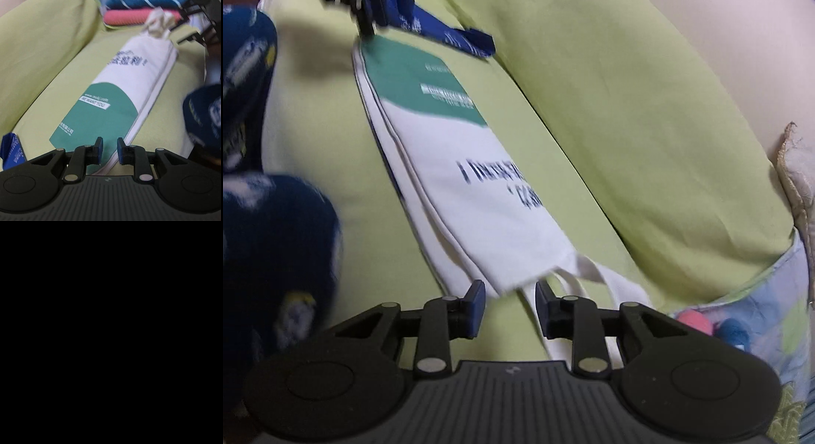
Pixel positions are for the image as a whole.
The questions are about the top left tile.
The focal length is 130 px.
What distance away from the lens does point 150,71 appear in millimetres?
274

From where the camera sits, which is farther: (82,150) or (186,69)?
(186,69)

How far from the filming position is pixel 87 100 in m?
0.29

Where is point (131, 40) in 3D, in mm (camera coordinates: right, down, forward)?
(63, -207, 336)

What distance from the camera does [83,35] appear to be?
1.930 feet

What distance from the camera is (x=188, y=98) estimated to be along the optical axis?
0.792 ft

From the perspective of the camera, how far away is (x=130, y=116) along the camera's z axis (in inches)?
9.09

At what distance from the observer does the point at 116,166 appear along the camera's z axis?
0.647ft

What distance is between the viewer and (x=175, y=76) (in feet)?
0.95

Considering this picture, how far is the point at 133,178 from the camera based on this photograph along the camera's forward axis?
62 mm

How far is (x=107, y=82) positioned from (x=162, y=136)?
0.17 metres

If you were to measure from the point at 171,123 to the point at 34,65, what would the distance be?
544 millimetres

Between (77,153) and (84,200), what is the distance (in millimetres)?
48

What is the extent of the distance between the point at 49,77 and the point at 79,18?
0.35 metres

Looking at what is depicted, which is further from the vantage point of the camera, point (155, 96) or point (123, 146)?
point (155, 96)

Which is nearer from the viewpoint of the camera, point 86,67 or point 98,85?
point 98,85

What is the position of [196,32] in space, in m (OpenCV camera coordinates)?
(0.187, -0.169, 0.188)
